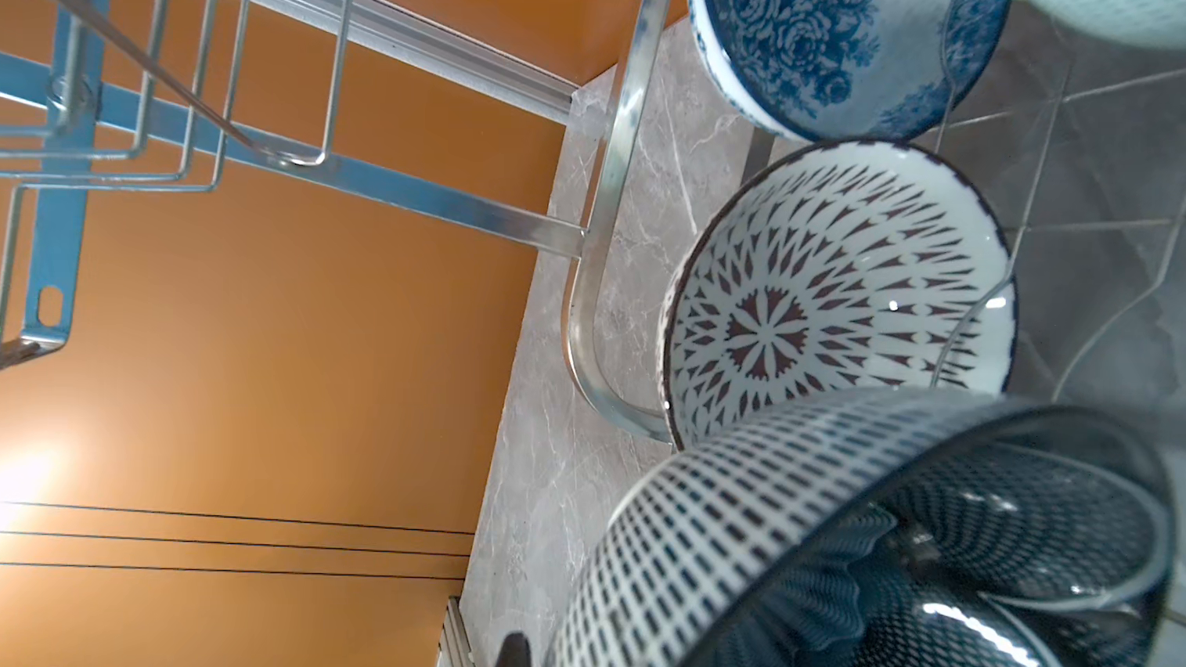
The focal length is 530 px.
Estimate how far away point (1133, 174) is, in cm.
17.1
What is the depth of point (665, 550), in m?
0.06
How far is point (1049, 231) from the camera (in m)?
0.19
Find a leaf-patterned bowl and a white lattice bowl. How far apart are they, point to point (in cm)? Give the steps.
Leaf-patterned bowl: pixel (848, 22), depth ~ 19.9 cm
White lattice bowl: pixel (832, 276), depth ~ 18.8 cm
Difference across the image ~ 9.2 cm
Depth difference = 19.9 - 18.8 = 1.1 cm
Distance = sqrt(difference across the image**2 + depth difference**2) = sqrt(9.2**2 + 1.1**2) = 9.3 cm
